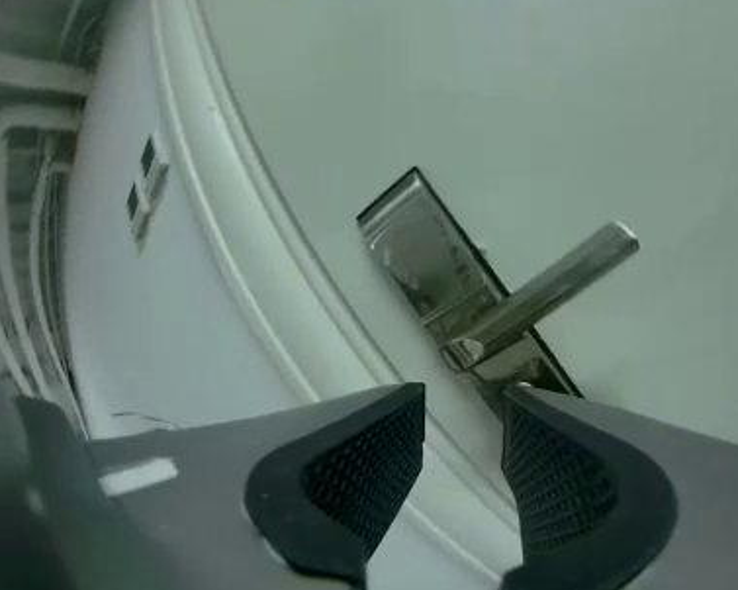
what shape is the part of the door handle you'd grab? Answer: it's a straight, rounded bar that sticks out to the side.
Point (676, 202) — depth (centimeters)? Answer: 11.0 centimetres.
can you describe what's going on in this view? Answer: a gripper with two dark fingers is open in front of a pale door with a shiny metal handle. the door frame curves past on the left, with a white wall and a pair of switch-like panels beyond it. the whole view looks tilted and has a greenish tint.
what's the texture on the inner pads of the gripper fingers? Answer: a grid of small raised bumps
